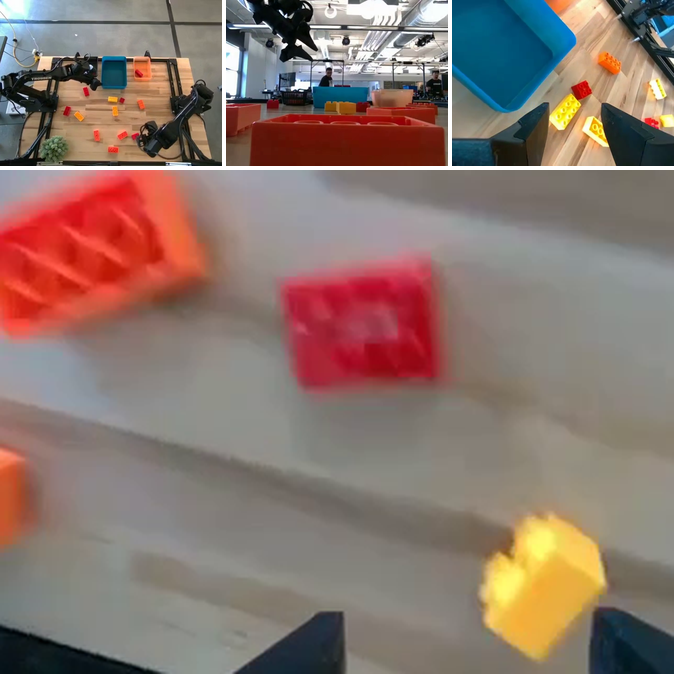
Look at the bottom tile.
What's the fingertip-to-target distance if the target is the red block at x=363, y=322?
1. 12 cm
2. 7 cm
1
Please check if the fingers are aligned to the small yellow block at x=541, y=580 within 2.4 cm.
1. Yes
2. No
2
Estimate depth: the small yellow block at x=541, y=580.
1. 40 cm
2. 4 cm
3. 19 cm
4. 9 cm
3
